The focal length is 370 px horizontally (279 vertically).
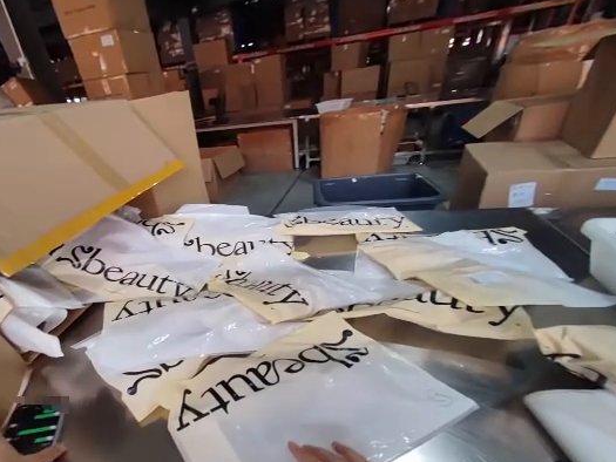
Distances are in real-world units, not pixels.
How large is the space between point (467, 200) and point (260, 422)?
186.9 cm

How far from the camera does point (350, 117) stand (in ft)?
11.51

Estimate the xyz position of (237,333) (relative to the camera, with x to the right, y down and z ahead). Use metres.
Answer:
(-0.110, 0.216, 0.562)

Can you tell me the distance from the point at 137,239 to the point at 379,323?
0.57 meters

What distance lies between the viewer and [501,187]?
1.90 metres

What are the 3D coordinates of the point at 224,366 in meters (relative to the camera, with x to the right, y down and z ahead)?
(-0.117, 0.261, 0.495)

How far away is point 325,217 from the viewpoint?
1084 mm

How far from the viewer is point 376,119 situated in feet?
11.69

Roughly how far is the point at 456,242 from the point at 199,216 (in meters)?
0.61

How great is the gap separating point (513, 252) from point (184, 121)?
879mm

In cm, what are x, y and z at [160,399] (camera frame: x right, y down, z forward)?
(-19.5, 30.5, 43.5)

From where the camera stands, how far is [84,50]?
2952 millimetres

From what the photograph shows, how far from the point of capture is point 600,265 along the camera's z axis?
800 mm

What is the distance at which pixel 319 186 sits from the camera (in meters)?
1.82

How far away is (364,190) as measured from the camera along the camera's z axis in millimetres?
1856

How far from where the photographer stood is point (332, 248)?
102.4 centimetres
